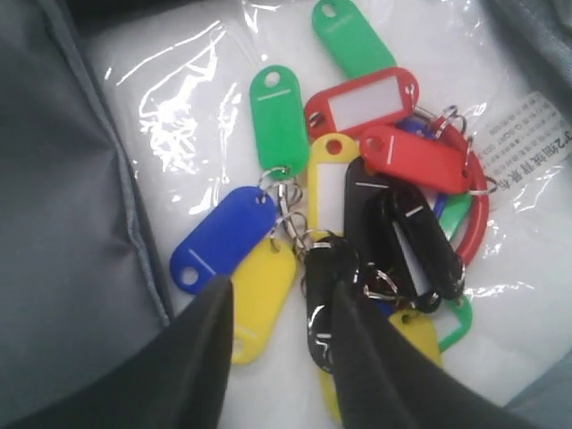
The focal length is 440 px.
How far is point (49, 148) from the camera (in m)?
0.143
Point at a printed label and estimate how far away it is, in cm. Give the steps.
Location: (536, 134)
Opposite edges: (504, 115), (544, 172)
Size in pixels = √((544 − 504)² + (172 − 115)²) = 70 px
Real size ≈ 2.8 cm
Distance from the camera = focal length × real size ÷ size in pixels = 440 × 2.8 ÷ 70 = 17.6 cm
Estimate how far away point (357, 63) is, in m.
0.183
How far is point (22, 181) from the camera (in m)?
0.146
